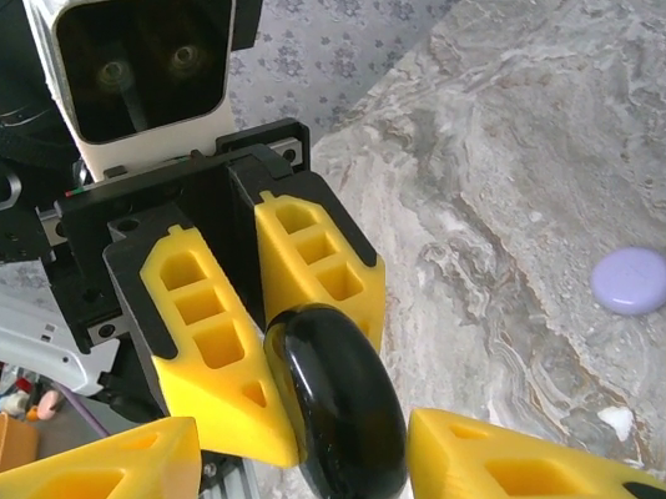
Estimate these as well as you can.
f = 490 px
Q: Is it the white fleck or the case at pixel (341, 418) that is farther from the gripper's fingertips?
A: the white fleck
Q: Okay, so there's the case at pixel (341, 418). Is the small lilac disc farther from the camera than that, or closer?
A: farther
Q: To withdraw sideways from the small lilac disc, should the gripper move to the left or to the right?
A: left
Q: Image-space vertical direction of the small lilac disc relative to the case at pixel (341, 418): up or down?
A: up
